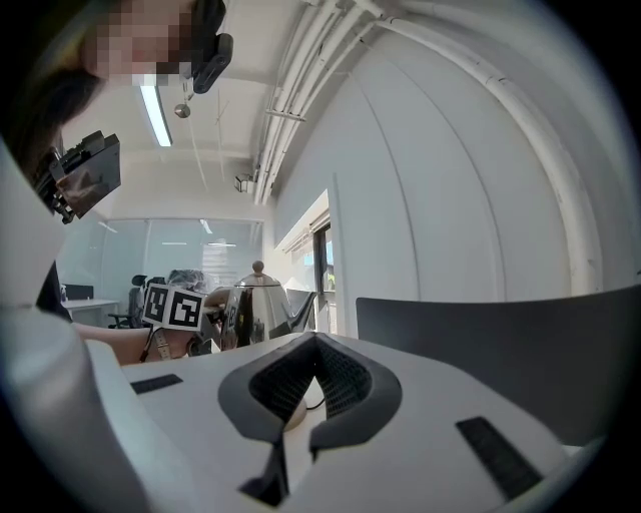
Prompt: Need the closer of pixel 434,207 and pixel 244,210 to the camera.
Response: Pixel 434,207.

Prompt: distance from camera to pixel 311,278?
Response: Around 205 centimetres.

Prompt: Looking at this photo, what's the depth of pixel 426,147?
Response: Around 45 centimetres.

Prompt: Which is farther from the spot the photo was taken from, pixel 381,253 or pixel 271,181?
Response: Pixel 271,181.

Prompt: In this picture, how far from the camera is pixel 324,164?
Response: Around 122 centimetres.

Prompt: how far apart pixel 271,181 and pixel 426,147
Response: Around 244 centimetres.

